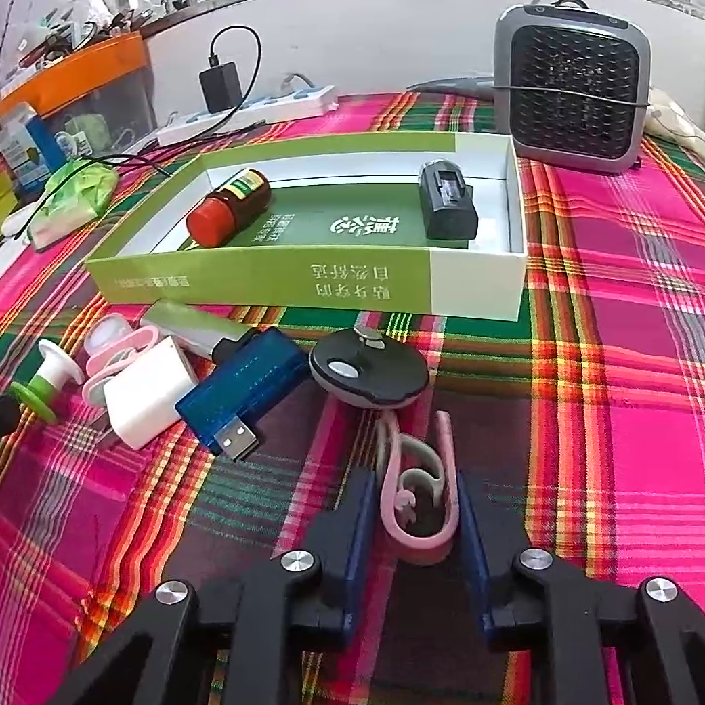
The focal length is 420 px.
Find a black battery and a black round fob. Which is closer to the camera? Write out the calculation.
Black battery: at (447, 200), depth ≈ 20.4 cm
Black round fob: at (370, 369), depth ≈ 13.0 cm
Comparison: 13.0 < 20.4
Closer to the camera: black round fob
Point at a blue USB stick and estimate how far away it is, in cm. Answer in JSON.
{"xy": [242, 389], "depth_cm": 14.3}
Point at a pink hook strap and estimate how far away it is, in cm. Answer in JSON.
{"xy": [424, 498], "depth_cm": 11.5}
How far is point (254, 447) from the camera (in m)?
0.143
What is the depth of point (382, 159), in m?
0.261
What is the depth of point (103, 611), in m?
0.100
